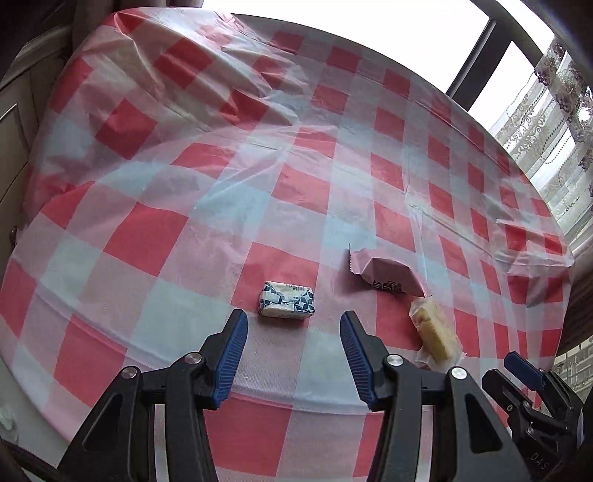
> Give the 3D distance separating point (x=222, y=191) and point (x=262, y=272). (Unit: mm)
Looks like 86 millimeters.
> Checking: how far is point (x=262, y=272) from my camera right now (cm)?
16.6 centimeters.
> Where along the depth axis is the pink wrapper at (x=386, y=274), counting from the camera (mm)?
About 179 millimeters from the camera.
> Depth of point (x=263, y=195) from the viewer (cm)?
Roughly 20.6 centimeters.
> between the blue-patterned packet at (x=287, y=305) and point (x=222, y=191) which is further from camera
Point (x=222, y=191), by depth.
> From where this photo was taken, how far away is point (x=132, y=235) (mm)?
Approximately 147 millimeters.
